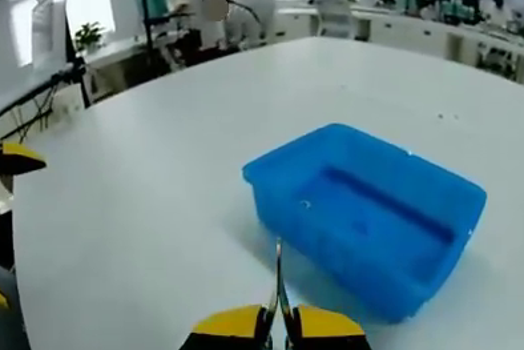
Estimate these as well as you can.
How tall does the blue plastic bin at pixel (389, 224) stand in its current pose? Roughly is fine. 5 centimeters
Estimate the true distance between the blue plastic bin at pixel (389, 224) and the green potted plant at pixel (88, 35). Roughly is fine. 317 centimeters
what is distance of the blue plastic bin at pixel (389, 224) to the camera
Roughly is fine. 23 centimeters
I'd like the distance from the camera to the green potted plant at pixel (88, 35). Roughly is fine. 219 centimeters
